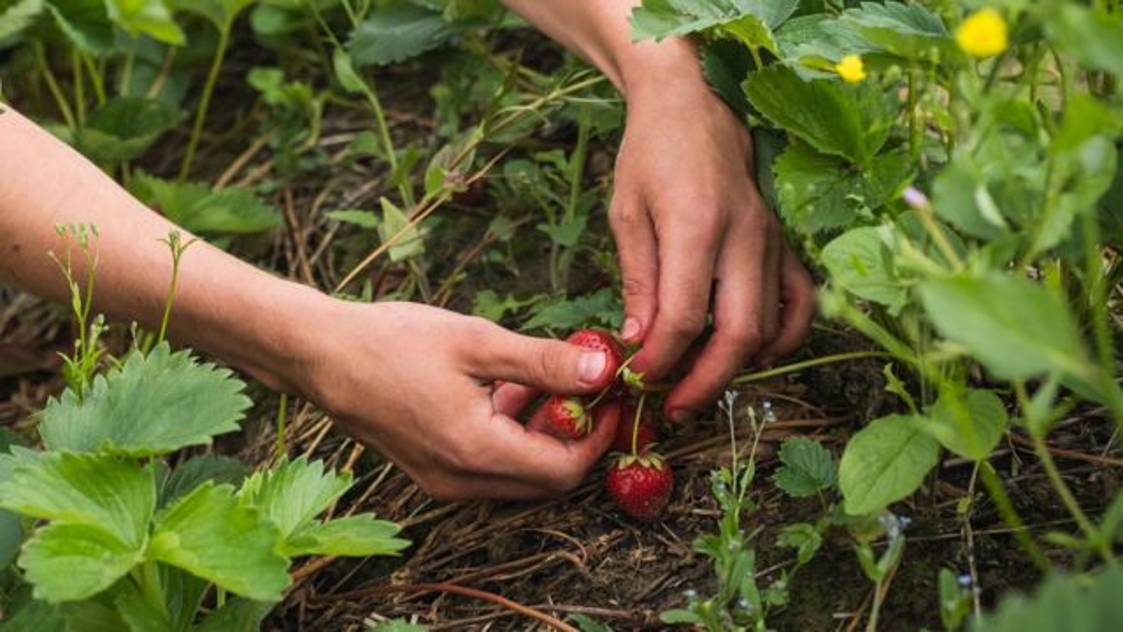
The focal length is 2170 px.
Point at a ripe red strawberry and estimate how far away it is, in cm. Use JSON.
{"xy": [641, 485], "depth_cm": 93.1}
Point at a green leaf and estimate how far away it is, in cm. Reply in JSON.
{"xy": [148, 408], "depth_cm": 87.2}
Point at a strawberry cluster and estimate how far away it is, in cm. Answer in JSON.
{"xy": [630, 438], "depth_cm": 95.6}
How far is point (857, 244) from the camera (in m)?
0.816
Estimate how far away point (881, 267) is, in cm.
81.0
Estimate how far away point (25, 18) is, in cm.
116.6
